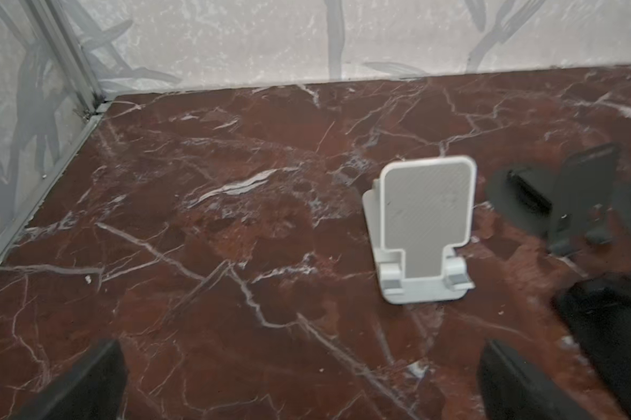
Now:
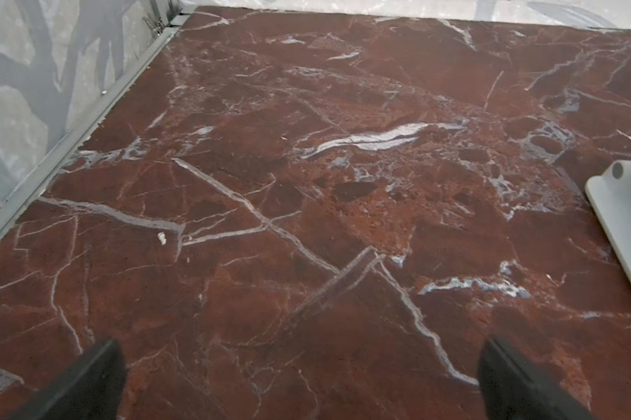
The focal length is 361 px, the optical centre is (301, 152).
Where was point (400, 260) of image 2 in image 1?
[244, 264]
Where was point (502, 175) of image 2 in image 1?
[317, 198]
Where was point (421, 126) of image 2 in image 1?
[272, 171]
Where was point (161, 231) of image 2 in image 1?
[87, 275]
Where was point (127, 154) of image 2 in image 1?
[62, 225]
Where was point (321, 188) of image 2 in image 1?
[199, 226]
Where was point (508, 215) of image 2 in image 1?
[315, 224]
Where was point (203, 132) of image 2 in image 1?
[118, 200]
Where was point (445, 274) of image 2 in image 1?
[269, 268]
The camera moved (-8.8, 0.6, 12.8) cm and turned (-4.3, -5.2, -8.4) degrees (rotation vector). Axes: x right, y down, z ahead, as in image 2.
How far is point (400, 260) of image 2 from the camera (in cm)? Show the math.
Match in image 1: (244, 264)
Lens distortion: small, but non-square pixels can throw off triangulation
Estimated depth ≈ 20.1 cm
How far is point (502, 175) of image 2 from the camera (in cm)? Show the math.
Match in image 1: (317, 198)
Lens distortion: small
Corrected for the turn = (317, 198) rotated by (4.3, 5.2, 8.4) degrees = (345, 175)
Parallax in x = 345 − 502 = -157 px
Pixels from centre = 345 − 301 = 44 px
Depth = (focal length × move right − pixels from centre × move ahead) / parallax = (361 × (-8.8) − 44 × 12.8) / (-157) = (-3176.8 − 563.2) / (-157) = -3740 / (-157) = 23.8 cm
